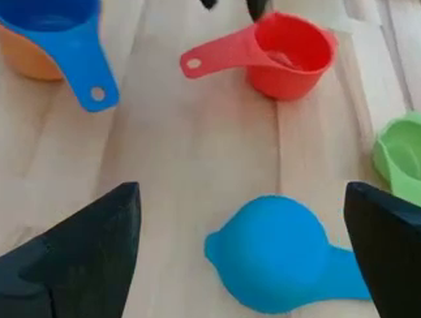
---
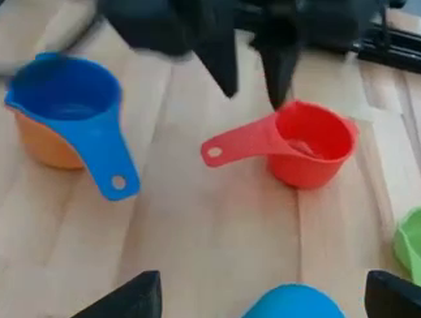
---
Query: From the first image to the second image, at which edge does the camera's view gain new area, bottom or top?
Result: top
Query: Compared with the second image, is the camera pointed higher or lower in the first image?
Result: lower
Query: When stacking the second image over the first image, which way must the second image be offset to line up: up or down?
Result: up
